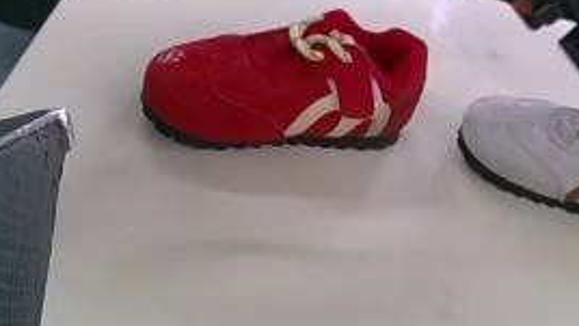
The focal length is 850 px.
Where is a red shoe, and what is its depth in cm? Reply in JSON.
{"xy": [316, 83], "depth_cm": 47.5}
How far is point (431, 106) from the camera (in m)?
0.565
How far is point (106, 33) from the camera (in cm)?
53.6
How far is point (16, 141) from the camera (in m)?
0.087
